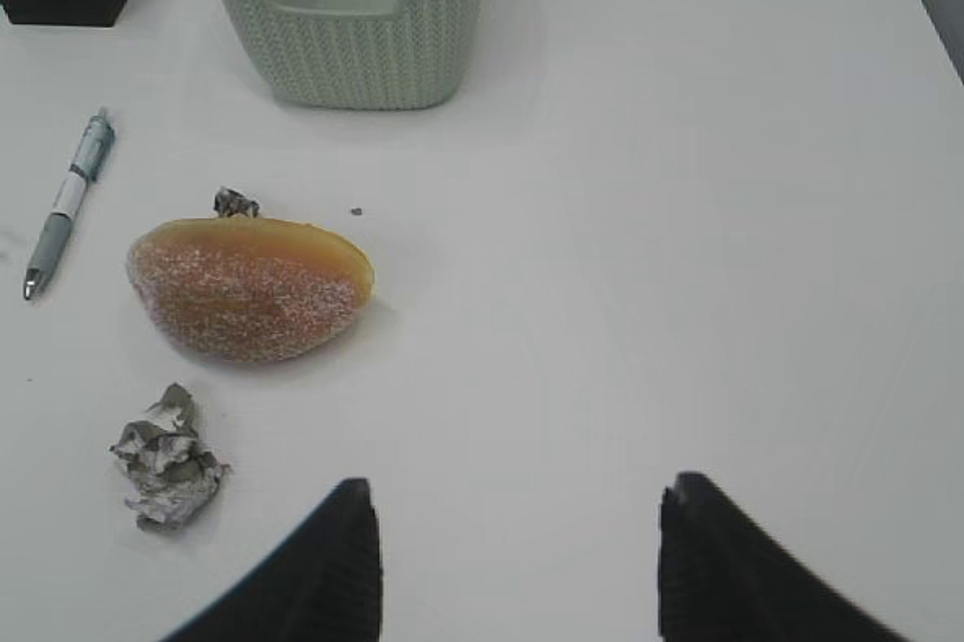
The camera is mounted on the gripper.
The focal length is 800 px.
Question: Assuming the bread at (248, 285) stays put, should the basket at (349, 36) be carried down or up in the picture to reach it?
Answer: Down.

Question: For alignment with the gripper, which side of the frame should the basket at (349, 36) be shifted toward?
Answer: Right.

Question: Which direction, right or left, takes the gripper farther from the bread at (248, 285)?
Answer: Right.

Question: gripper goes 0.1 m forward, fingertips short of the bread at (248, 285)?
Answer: Yes.

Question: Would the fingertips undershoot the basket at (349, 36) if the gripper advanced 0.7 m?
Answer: No.

